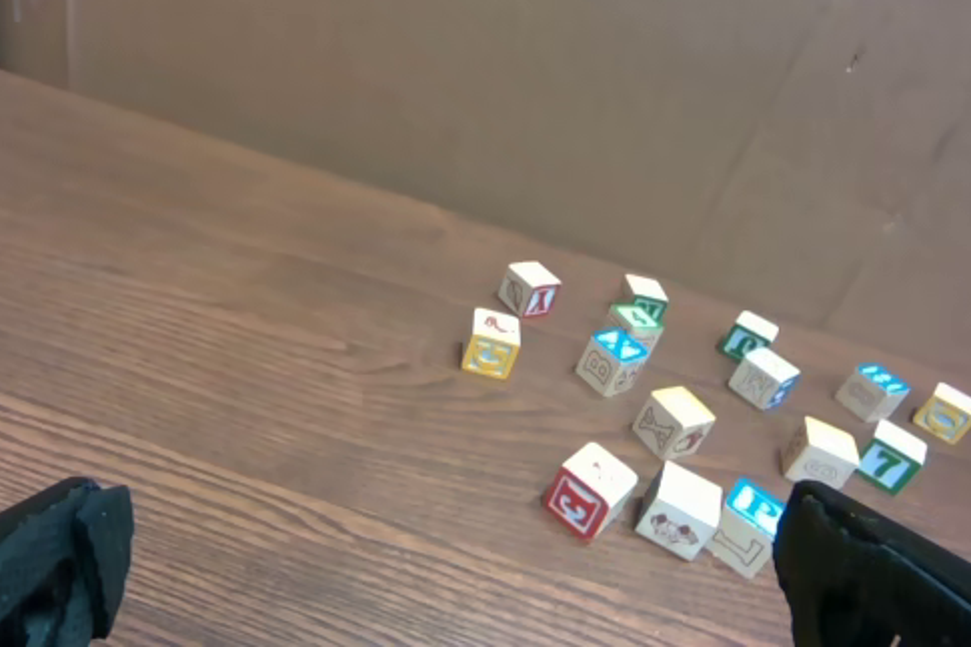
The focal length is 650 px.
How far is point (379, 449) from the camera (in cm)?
33.6
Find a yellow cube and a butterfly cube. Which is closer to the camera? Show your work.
Yellow cube: at (943, 417), depth ≈ 49.3 cm
Butterfly cube: at (593, 485), depth ≈ 30.8 cm
Compare the depths: 30.8 < 49.3
Closer to the camera: butterfly cube
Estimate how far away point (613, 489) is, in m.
0.311
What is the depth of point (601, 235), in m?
0.628
